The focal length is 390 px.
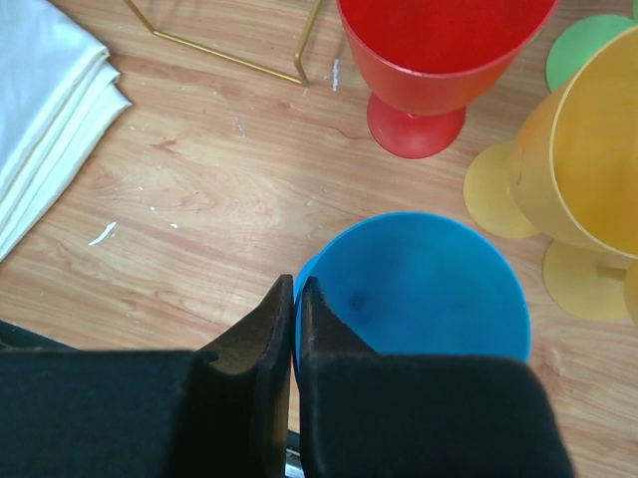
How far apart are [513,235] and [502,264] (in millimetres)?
173

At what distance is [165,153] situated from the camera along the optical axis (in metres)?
0.34

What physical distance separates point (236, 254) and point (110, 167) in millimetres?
143

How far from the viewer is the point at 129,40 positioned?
0.34 m

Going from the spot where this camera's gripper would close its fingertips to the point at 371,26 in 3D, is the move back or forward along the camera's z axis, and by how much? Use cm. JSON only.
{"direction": "forward", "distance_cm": 5.0}

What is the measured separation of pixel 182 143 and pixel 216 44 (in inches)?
3.54

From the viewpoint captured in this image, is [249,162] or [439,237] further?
[249,162]

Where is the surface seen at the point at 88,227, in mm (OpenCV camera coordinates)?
(-208, -8, 352)

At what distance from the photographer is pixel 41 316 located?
1.184 ft

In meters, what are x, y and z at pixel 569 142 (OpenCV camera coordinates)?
(0.140, -0.052, 0.211)

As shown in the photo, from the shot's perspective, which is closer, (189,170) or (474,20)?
(474,20)

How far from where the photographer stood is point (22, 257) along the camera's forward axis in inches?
14.30

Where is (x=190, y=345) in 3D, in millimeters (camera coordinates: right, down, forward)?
(-109, 95, 337)

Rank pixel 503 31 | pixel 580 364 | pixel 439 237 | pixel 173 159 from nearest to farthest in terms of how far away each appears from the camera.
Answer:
1. pixel 439 237
2. pixel 503 31
3. pixel 580 364
4. pixel 173 159

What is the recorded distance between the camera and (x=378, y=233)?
0.511 feet

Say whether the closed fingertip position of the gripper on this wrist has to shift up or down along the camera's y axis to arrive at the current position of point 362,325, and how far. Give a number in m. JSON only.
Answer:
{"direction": "down", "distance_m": 0.021}

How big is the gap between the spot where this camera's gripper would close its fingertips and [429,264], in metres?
0.06

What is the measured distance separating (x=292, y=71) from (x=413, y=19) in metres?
0.13

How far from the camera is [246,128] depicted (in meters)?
0.33

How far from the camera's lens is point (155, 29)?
1.100ft

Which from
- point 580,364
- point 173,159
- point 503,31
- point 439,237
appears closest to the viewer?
point 439,237

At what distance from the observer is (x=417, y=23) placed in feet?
0.70

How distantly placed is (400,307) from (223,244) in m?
0.20

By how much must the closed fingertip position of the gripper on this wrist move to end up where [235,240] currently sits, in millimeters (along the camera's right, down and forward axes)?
(-62, -16, 180)

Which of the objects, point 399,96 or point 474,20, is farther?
point 474,20

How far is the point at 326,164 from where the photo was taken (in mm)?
316

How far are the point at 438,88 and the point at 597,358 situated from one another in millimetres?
258
